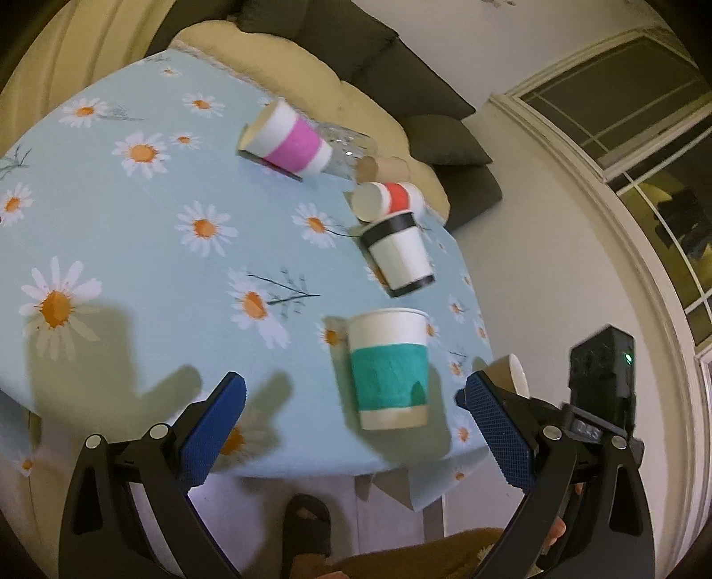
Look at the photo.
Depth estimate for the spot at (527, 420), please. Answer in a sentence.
In this image, the depth of the spot at (527, 420) is roughly 73 mm.
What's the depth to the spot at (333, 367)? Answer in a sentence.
The image puts the spot at (333, 367) at a depth of 225 mm.
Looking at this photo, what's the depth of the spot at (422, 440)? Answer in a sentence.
In this image, the depth of the spot at (422, 440) is roughly 261 mm.
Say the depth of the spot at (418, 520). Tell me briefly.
The scene depth at the spot at (418, 520) is 697 mm.
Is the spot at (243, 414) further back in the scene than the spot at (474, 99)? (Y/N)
N
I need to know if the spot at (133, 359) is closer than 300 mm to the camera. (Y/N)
Y
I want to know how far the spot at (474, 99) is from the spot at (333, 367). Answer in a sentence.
The 3D distance between the spot at (474, 99) and the spot at (333, 367) comes to 1603 mm.
